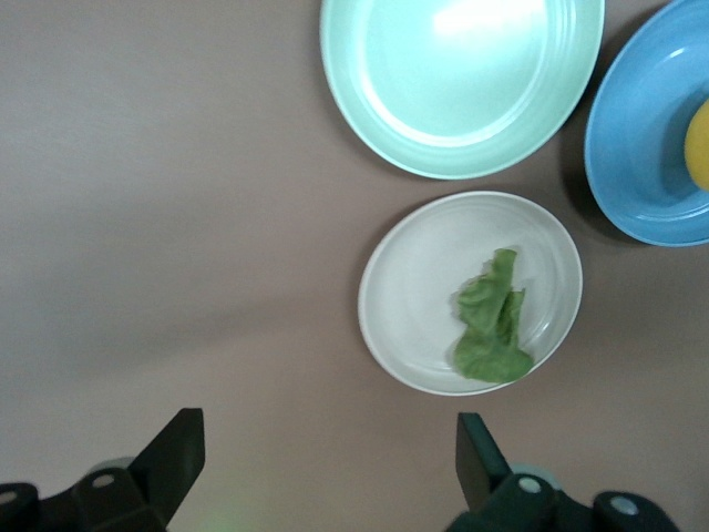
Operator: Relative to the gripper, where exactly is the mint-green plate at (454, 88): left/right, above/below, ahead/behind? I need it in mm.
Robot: right by 84, then up by 186, then forward by 178
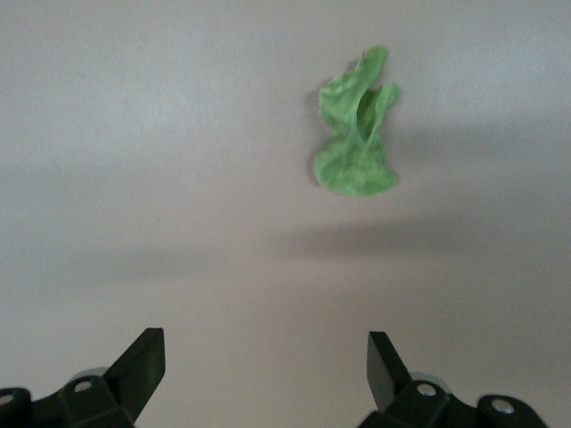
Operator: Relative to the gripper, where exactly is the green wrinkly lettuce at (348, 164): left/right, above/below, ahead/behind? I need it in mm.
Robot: right by 63, then up by 96, then forward by 148
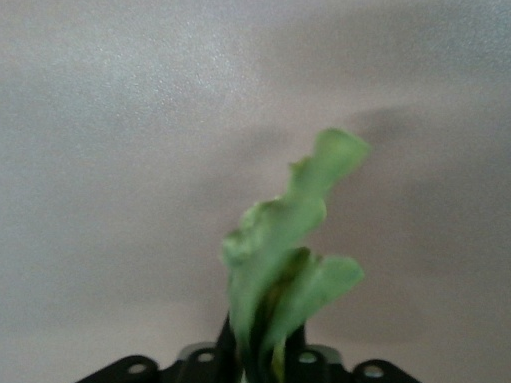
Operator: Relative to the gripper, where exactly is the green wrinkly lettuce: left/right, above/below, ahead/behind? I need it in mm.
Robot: right by 7, then up by 32, then back by 21
